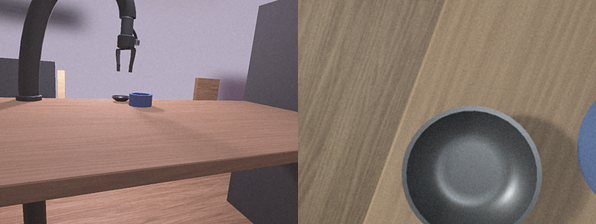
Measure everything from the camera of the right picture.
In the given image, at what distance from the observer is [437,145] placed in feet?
0.820

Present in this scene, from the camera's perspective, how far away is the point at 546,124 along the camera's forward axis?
0.813 feet

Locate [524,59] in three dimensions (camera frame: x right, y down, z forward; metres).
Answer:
(0.051, -0.035, 0.245)

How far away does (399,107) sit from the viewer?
986 millimetres

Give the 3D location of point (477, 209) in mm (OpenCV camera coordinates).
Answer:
(20, 66, 252)

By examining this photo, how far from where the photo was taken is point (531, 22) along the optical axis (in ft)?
0.795

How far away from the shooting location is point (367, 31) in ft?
3.201

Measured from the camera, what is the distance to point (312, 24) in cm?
98.7

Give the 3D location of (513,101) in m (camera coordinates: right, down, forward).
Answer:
(0.045, -0.007, 0.248)

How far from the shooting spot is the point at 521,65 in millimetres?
246

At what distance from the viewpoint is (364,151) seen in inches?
39.63

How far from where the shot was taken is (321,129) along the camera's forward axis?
1.012 meters
